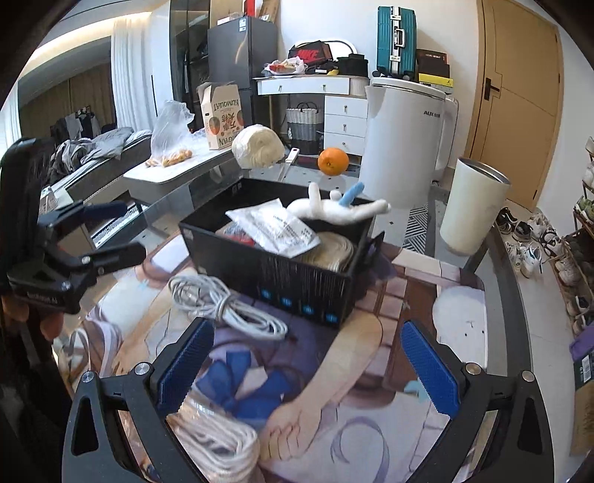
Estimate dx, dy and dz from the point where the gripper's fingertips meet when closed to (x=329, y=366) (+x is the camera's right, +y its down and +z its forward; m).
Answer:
(0.017, 0.055, 0.047)

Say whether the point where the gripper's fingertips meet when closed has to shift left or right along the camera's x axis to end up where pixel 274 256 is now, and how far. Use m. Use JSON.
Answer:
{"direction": "left", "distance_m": 0.026}

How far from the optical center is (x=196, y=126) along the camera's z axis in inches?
71.94

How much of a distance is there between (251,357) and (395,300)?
0.510 feet

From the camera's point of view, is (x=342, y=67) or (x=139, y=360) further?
(x=342, y=67)

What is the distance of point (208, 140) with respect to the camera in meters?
0.958

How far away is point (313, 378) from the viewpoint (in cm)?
16.8

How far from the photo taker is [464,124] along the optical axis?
1.376m

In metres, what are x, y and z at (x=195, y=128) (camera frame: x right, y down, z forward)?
(-1.120, -1.281, 1.805)

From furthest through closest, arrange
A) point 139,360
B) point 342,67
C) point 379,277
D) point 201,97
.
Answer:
point 342,67
point 201,97
point 379,277
point 139,360

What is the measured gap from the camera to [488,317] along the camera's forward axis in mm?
202

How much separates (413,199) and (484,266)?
0.570 feet

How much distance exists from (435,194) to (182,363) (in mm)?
524

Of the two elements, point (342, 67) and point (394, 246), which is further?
point (342, 67)

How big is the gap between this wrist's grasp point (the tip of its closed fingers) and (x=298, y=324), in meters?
0.083

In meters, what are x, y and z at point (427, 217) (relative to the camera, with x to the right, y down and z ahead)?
(0.211, -0.071, 0.360)

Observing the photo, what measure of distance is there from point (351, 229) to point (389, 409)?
194mm

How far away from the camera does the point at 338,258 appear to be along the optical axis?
0.812 feet

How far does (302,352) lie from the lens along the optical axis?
0.611 ft

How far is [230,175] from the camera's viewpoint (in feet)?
1.591

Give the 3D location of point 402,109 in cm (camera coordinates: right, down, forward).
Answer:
(14.3, -22.5, 27.0)

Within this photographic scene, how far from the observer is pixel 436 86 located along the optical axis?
106.6cm

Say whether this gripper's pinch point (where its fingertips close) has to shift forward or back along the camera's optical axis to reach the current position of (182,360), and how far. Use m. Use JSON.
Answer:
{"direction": "back", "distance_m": 0.057}

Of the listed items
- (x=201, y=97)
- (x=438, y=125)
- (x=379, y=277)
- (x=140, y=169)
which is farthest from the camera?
(x=140, y=169)

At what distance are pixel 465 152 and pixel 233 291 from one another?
2.217 metres

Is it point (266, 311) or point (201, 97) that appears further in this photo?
point (201, 97)

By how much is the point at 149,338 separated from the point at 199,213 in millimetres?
146
